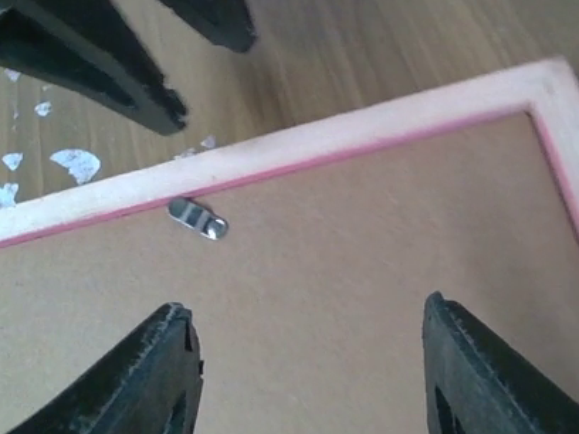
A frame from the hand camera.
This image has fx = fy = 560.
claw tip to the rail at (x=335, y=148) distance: 10.3 cm.
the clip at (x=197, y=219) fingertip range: 11.5 cm.
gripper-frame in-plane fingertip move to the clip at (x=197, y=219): 4.1 cm left and 4.3 cm down.
